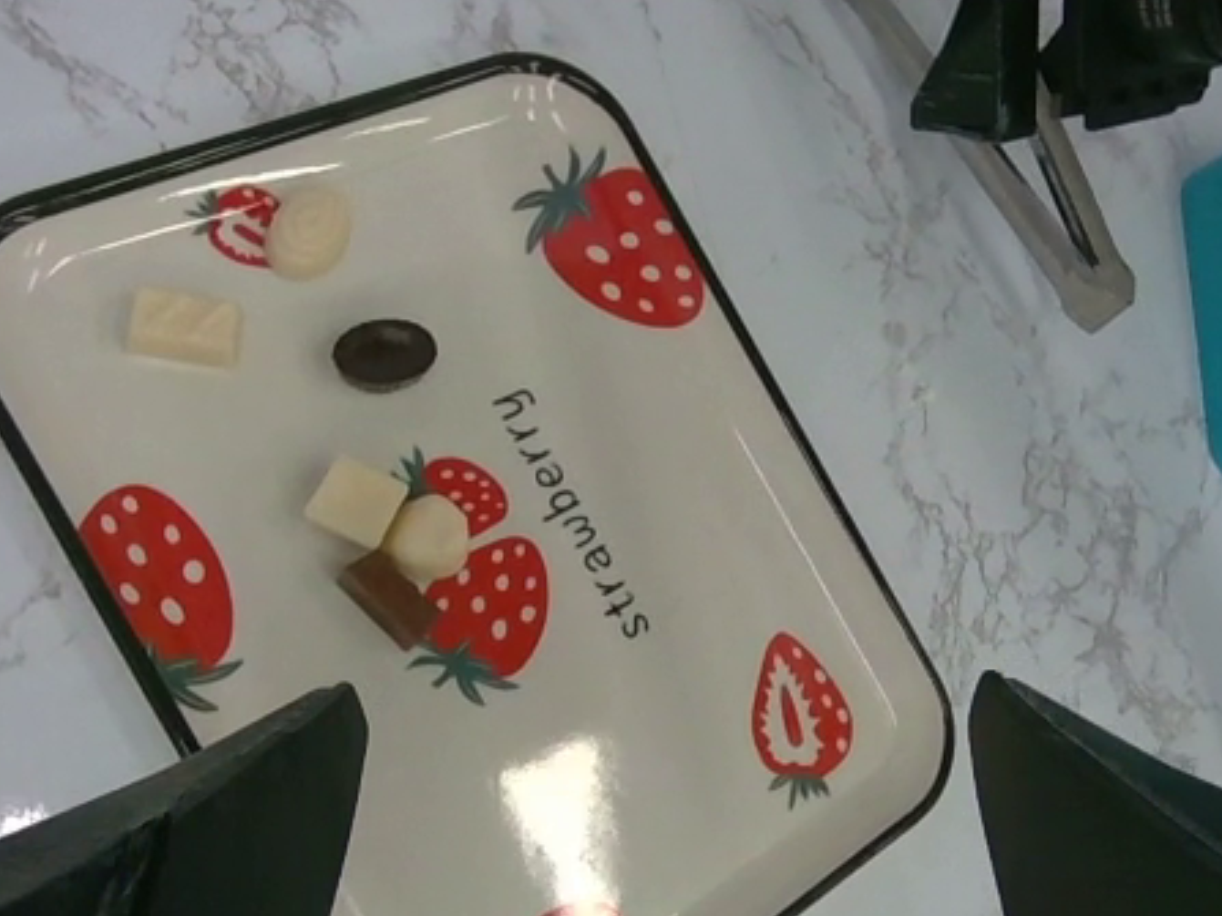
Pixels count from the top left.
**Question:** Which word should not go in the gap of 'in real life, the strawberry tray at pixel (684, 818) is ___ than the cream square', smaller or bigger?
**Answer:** Smaller.

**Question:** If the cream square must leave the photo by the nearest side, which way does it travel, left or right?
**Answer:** Left.

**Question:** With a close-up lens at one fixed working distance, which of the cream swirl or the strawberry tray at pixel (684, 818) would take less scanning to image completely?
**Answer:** The cream swirl.

